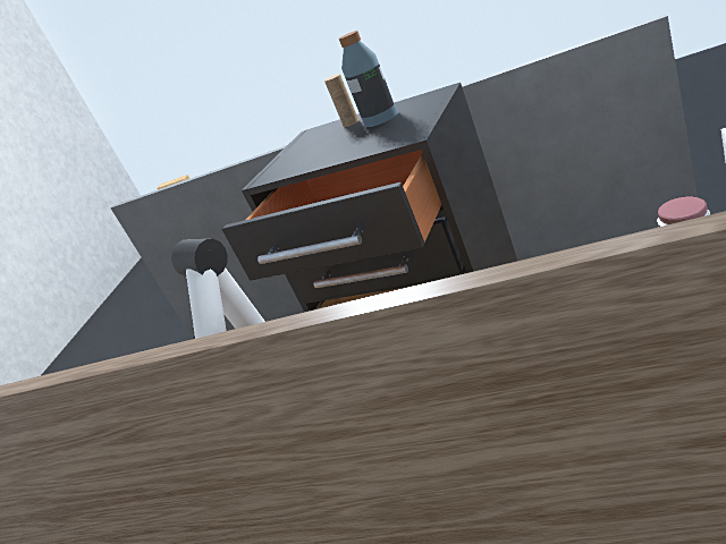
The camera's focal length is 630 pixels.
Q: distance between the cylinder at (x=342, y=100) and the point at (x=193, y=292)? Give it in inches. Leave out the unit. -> 18.6
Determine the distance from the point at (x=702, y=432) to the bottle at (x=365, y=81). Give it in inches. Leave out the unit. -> 25.8
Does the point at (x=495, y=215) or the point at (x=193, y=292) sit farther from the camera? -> point at (x=193, y=292)
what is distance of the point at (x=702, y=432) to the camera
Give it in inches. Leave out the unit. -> 17.0
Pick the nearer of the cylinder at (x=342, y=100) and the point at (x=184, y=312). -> cylinder at (x=342, y=100)
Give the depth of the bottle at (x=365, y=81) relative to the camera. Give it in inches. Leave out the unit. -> 35.9
